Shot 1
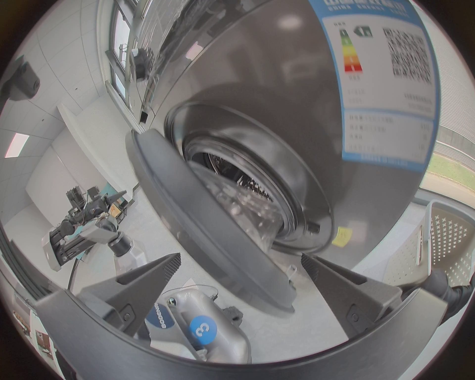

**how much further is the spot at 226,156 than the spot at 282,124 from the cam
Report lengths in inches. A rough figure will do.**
4 inches

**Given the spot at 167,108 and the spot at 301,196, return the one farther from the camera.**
the spot at 167,108

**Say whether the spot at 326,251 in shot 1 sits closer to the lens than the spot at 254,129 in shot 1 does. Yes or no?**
no

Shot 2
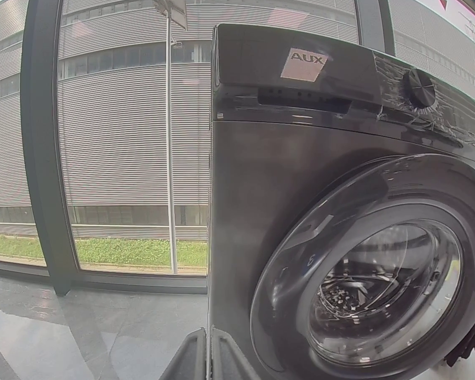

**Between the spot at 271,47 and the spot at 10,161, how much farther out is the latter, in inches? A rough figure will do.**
20 inches

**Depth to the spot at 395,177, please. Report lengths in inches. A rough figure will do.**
10 inches

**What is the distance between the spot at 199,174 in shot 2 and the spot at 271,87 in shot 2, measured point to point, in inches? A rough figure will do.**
28 inches

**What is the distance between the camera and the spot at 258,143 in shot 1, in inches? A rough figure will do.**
5 inches

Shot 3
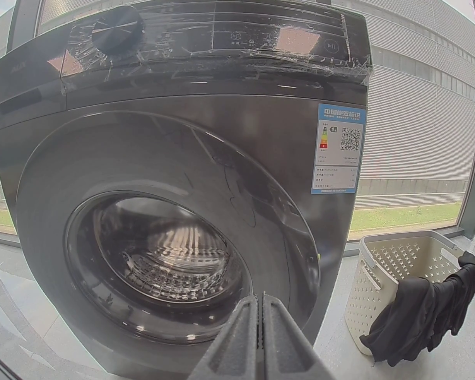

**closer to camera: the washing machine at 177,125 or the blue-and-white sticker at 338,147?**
the washing machine

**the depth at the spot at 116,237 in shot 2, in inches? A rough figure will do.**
36 inches

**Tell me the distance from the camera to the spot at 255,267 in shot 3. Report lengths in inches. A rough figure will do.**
9 inches

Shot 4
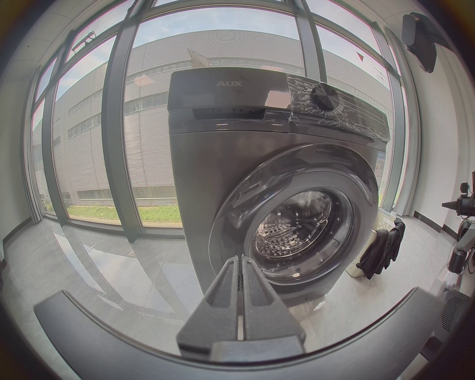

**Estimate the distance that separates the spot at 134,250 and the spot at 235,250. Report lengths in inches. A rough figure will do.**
40 inches

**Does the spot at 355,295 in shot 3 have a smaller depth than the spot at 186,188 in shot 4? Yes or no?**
no

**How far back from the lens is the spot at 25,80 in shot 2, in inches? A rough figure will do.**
23 inches

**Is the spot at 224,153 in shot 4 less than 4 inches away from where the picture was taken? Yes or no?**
no

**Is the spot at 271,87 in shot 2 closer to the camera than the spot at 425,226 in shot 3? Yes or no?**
yes

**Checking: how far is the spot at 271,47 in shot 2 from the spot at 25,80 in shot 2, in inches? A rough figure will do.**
38 inches

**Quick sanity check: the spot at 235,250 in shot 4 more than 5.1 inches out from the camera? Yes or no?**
yes

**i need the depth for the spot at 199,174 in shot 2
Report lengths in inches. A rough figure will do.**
36 inches

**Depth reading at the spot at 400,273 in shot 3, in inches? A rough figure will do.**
24 inches

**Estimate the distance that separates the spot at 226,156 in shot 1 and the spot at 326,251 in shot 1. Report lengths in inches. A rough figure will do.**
9 inches

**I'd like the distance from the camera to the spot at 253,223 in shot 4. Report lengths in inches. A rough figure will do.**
9 inches

